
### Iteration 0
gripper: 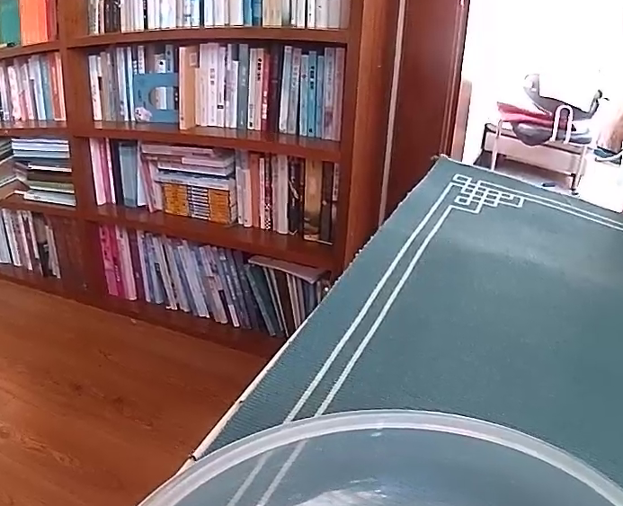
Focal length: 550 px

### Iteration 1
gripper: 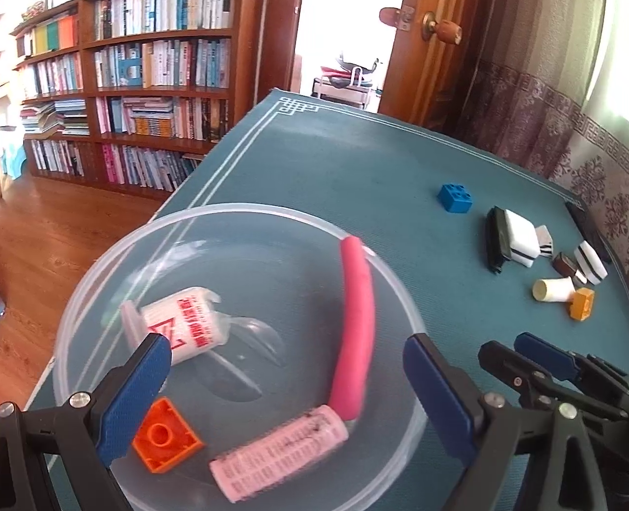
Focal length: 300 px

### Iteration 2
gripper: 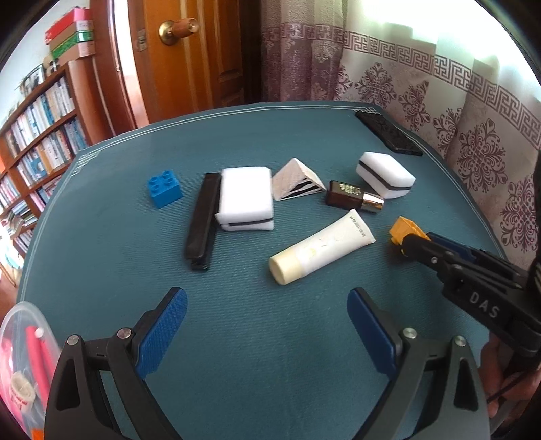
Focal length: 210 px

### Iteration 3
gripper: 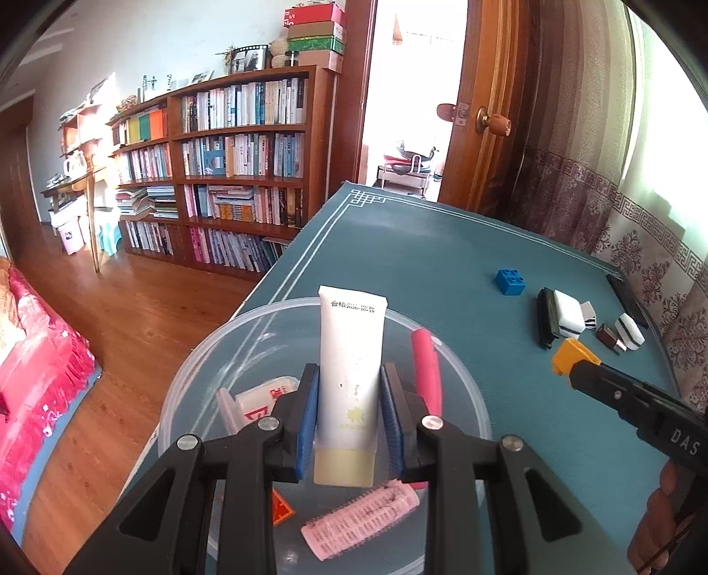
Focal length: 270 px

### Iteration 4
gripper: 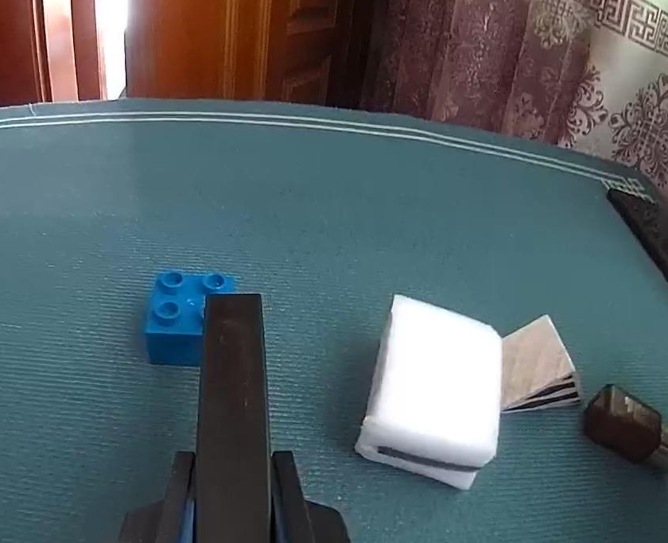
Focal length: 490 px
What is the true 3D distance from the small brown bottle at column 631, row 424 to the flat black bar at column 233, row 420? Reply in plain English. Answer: About 0.6 ft.
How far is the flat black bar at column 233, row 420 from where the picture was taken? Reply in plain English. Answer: 0.3 ft from the camera.
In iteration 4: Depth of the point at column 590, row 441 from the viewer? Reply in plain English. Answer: About 0.6 ft from the camera.
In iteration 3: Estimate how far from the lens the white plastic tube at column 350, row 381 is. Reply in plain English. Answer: It's 0.4 ft away.
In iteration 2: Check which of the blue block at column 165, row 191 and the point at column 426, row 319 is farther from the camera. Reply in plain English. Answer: The blue block at column 165, row 191 lies farther out.
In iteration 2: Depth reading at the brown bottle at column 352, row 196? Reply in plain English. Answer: About 0.6 ft from the camera.
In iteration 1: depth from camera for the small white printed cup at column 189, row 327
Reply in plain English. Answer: Estimated at 0.5 ft.
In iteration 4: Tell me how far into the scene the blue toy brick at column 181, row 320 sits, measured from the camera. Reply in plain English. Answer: 0.5 ft, roughly.
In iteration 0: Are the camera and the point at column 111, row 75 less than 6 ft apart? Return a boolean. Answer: True
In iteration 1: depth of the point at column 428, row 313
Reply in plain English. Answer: Approximately 0.8 ft.
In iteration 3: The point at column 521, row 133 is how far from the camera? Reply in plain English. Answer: It's roughly 2.3 ft from the lens.
